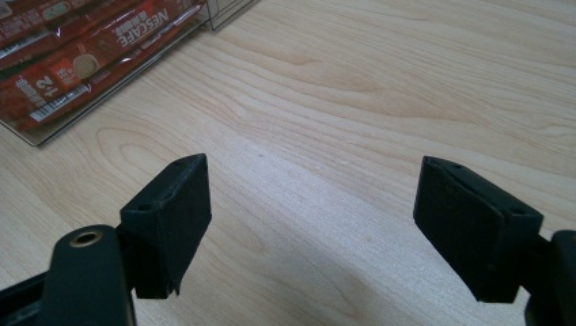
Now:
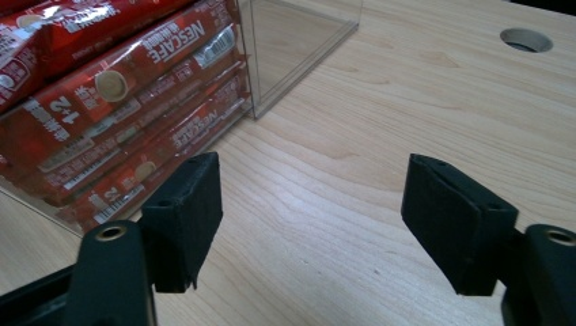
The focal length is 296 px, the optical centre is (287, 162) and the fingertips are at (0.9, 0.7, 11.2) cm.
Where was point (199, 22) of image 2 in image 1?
out of view
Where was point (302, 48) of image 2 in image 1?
out of view
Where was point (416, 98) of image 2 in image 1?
[383, 11]
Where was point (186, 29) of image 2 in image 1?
out of view
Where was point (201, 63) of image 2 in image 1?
out of view
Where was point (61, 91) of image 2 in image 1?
out of view
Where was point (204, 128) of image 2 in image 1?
[154, 30]
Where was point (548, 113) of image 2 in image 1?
[516, 23]
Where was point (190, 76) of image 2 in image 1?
out of view
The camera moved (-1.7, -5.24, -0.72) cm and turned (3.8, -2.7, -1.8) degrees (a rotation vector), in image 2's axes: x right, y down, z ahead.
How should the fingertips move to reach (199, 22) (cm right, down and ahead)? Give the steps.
In image 1: out of view, so can't triangulate
Depth by eye ≈ 17.1 cm
Right of the camera = (x - centre x) × depth / focal length = (199 - 287) × 17.1 / 296 = -5.1 cm
Down from the camera = (y - centre y) × depth / focal length = (22 - 162) × 17.1 / 296 = -8.1 cm
Offset = (right, down, depth) - fingertips = (-5.1, -8.1, 17.1) - (0.9, 0.7, 11.2) = (-6.0, -8.8, 5.9) cm
Between the fingers? no
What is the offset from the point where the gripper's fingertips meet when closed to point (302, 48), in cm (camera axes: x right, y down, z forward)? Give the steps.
In image 1: out of view, so can't triangulate
Depth by eye ≈ 30.1 cm
Right of the camera = (x - centre x) × depth / focal length = (302 - 287) × 30.1 / 296 = 1.5 cm
Down from the camera = (y - centre y) × depth / focal length = (48 - 162) × 30.1 / 296 = -11.6 cm
Offset = (right, down, depth) - fingertips = (1.5, -11.6, 30.1) - (0.9, 0.7, 11.2) = (0.6, -12.3, 18.9) cm
Between the fingers? no
